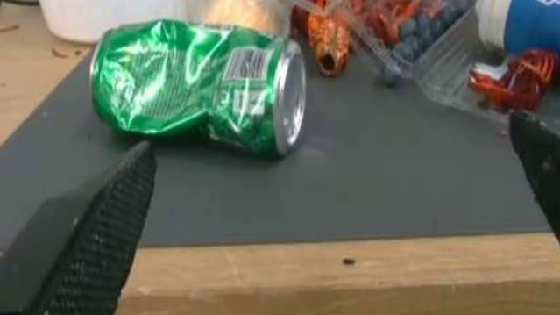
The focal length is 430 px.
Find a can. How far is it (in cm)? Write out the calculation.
Pixel: (179, 80)
Edges: (90, 65), (304, 99)
Apparent size = √((304 - 90)² + (99 - 65)²) = 217 px
Actual size ≈ 14.5 cm
Depth = focal length × actual size / apparent size = 430 × 14.5 / 217 = 28.7 cm
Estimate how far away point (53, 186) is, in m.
0.262
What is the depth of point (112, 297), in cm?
9.3
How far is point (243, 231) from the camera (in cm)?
22.7
